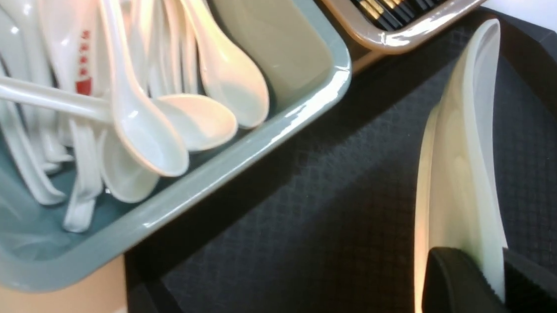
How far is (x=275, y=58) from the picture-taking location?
0.311 meters

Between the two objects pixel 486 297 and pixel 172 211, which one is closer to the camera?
pixel 486 297

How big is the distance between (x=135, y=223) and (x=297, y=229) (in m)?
0.137

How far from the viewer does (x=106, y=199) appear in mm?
296

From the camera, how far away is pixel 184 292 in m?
0.296

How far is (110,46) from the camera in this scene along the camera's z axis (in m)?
0.286

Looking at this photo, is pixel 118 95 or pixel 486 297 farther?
pixel 118 95

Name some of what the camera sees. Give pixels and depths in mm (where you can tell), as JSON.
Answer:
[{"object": "plate", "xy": [464, 157]}, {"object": "tray", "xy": [322, 207], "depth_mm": 332}]

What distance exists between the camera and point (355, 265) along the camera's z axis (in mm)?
324

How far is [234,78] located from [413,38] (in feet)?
0.407

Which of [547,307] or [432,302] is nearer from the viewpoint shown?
[547,307]

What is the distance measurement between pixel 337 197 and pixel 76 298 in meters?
0.187

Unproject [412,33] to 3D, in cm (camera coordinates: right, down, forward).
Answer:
(8.6, -7.9, 28.7)

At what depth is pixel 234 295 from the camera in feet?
0.989

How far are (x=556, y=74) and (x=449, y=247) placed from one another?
1.195 ft

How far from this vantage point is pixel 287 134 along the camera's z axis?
0.249 metres

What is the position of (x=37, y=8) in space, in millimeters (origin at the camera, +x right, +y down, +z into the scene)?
(-150, -92, 288)

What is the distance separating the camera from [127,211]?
0.978 feet
